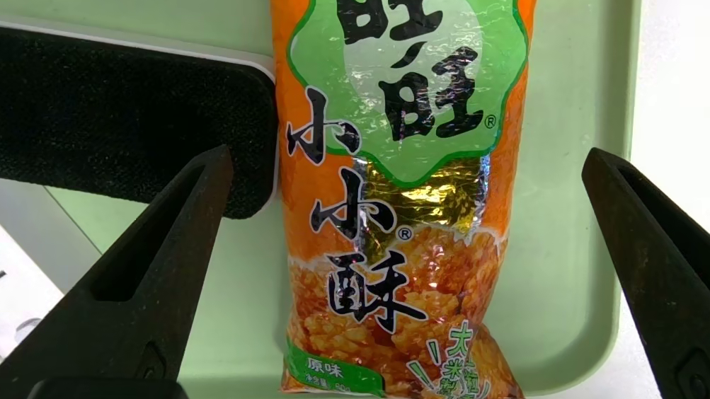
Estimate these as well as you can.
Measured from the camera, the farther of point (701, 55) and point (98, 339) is point (701, 55).
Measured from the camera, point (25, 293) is 191 millimeters away.
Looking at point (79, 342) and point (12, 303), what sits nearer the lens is point (79, 342).
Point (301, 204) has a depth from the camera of 151 millimeters.
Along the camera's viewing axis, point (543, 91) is 171 millimeters out.
